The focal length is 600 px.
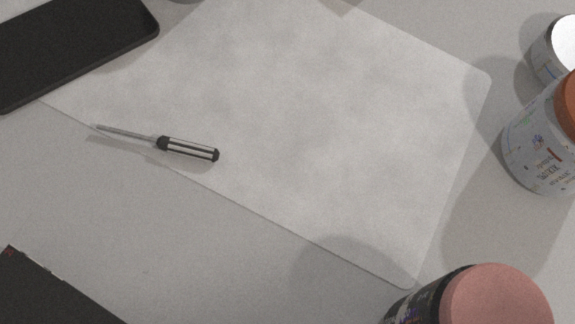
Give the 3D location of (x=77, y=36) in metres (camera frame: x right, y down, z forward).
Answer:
(-0.181, -0.108, 0.514)

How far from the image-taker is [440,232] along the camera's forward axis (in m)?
0.509

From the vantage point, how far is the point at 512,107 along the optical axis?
0.572m

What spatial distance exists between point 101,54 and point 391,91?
261 millimetres

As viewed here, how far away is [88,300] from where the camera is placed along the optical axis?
15.95 inches

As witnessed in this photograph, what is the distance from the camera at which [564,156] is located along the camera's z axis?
0.477 m

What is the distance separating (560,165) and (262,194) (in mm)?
244

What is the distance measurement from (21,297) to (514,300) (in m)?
0.316

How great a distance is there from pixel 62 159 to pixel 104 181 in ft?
0.126

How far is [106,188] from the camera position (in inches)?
18.76

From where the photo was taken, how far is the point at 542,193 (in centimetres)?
53.1

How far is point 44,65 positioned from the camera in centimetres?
49.9

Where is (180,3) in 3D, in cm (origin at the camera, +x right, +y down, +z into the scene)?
(-9.9, -14.7, 55.3)

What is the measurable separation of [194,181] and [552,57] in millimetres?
353

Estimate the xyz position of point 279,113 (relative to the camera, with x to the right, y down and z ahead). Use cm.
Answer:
(-0.8, -4.3, 52.7)

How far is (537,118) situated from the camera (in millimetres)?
491

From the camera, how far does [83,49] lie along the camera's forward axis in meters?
0.511
